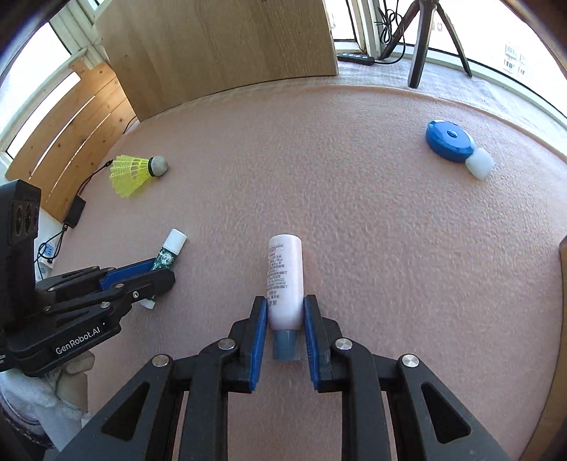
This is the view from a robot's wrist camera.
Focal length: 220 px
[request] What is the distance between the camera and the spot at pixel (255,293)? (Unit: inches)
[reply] About 5.6 in.
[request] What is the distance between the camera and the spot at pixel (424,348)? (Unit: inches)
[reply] About 3.8 in.
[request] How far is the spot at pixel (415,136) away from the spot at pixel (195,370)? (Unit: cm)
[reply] About 23.1 cm.
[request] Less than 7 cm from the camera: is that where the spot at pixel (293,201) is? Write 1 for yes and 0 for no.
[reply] 0
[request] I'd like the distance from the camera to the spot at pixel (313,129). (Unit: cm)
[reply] About 19.6 cm.
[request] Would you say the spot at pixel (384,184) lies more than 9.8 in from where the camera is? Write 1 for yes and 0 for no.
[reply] 0
